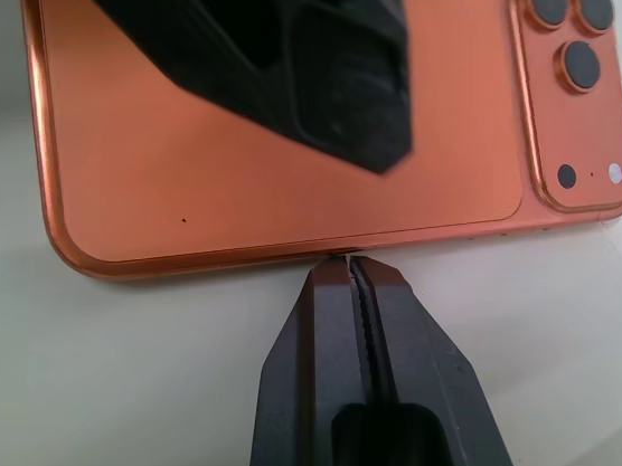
Operator: What is the distance between the spot at <321, 283> and the spot at <190, 315>, measured point to point? I need it in cm. Use a full sentence.
Robot: Measured point to point, the spot at <321, 283> and the spot at <190, 315> are 3.2 centimetres apart.
Operator: If I drew a straight line from the spot at <578, 189> to the spot at <519, 56>, how long would it be? I need it in cm. Use a full sentence.
Robot: The straight-line distance between the spot at <578, 189> and the spot at <519, 56> is 4.3 centimetres.
Operator: What's the camera-distance offset of the spot at <519, 56> beyond the spot at <39, 87>? I need it in cm. Use a full sentence.
Robot: The offset in depth of the spot at <519, 56> relative to the spot at <39, 87> is 4.8 centimetres.
